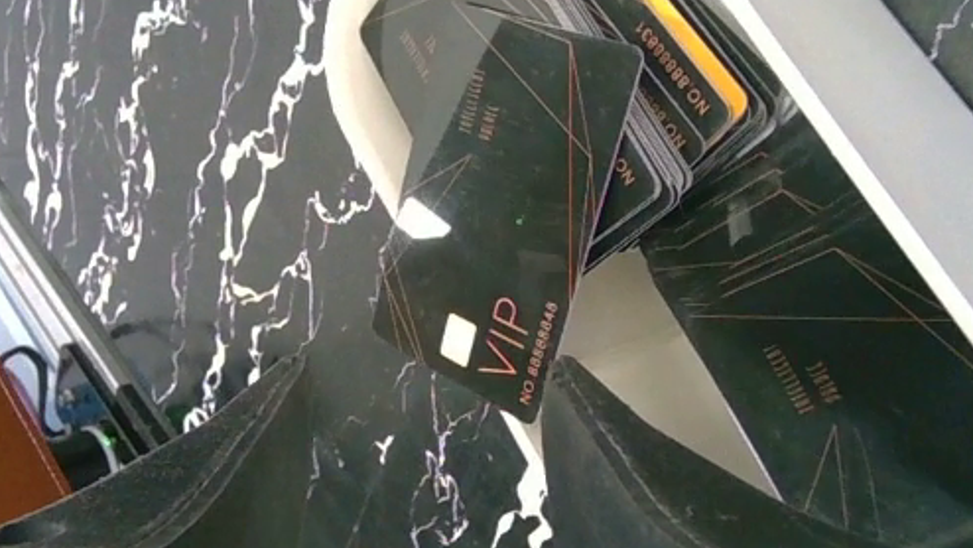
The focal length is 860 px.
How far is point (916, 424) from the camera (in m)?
0.154
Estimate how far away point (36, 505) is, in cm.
26.0
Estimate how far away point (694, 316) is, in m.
0.184
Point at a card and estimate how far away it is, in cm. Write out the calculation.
Position in the image: (518, 127)
Edge pixels: (448, 375), (545, 26)
Span in the image = √((545 − 448)² + (375 − 26)²) = 362 px
Physical span ≈ 8.4 cm
Distance from the camera = focal length × physical span / span in the image = 860 × 8.4 / 362 = 20.0 cm
